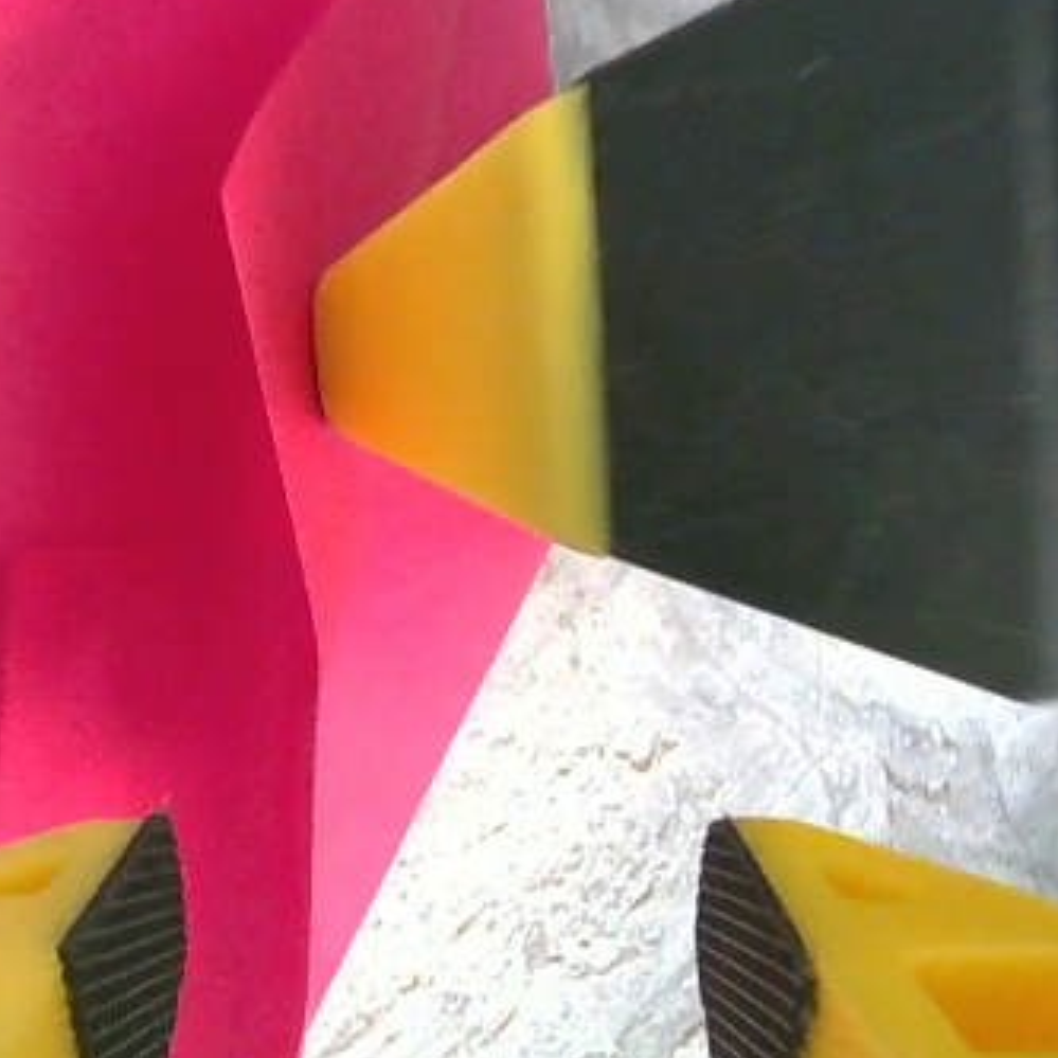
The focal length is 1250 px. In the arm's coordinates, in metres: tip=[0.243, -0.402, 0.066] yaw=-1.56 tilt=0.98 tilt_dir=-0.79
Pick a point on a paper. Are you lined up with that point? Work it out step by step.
Paper: at (255, 17)
Where the gripper would land if lowered vertically: (74, 817)
Error right in the image ≈ 0.018 m
Error up in the image ≈ 0.094 m
Image right, in the arm's axes = (cos(yaw), sin(yaw)) = (cos(-1.56), sin(-1.56)) = (0.011, -1.000)
Image up, in the arm's axes = (-sin(yaw), cos(yaw)) = (1.000, 0.011)
Move = error right × image right + error up × image up = 0.018 × (0.011, -1.000) + 0.094 × (1.000, 0.011) = (0.094, -0.017) m
Target = tip + move = (0.243, -0.402) + (0.094, -0.017) = (0.337, -0.419) m
Distance to move = √(0.094² + (-0.017)²) = 0.096 m
Lined up (within 0.02 m)? 0.096 ≥ 0.02, so no
